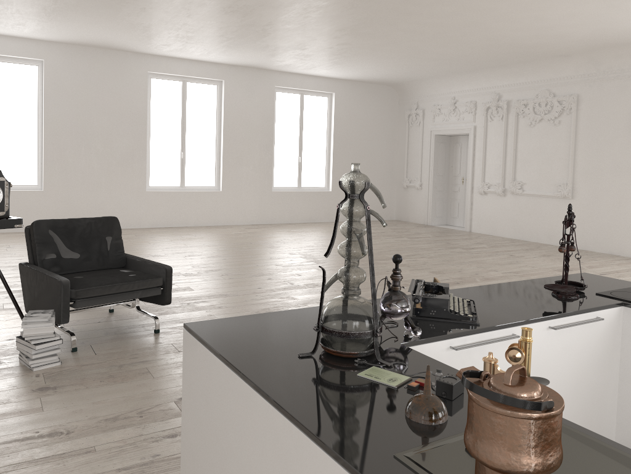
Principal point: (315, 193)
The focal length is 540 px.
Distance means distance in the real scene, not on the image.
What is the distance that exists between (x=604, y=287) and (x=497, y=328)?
1193 millimetres

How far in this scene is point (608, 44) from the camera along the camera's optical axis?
379 inches

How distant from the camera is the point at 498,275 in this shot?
7.94 m

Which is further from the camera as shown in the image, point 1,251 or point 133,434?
point 1,251

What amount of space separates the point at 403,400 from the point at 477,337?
2.67ft

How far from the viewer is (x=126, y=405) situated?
3388 mm

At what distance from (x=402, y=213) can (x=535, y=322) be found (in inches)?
522

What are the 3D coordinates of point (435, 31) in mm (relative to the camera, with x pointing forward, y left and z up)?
(9162, -2016, 2713)

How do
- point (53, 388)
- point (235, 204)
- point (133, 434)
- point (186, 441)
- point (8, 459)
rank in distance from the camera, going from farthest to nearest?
1. point (235, 204)
2. point (53, 388)
3. point (133, 434)
4. point (8, 459)
5. point (186, 441)

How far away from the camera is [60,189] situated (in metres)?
11.2

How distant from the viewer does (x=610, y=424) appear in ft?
9.06

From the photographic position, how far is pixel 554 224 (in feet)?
37.5

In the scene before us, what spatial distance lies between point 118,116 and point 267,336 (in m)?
10.7

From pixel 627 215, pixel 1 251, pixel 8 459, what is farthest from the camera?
pixel 627 215

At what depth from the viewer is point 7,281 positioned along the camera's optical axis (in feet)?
21.7

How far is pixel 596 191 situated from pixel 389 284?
9979 mm

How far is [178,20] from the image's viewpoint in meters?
8.97

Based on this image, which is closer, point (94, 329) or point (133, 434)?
point (133, 434)

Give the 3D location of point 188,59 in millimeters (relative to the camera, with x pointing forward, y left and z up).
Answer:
(12397, 2882, 3040)

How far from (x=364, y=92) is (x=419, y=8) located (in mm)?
7145

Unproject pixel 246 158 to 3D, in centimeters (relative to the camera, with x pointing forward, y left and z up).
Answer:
(1332, 168, 84)

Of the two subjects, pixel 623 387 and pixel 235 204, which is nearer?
pixel 623 387

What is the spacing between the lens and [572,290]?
2.64 m
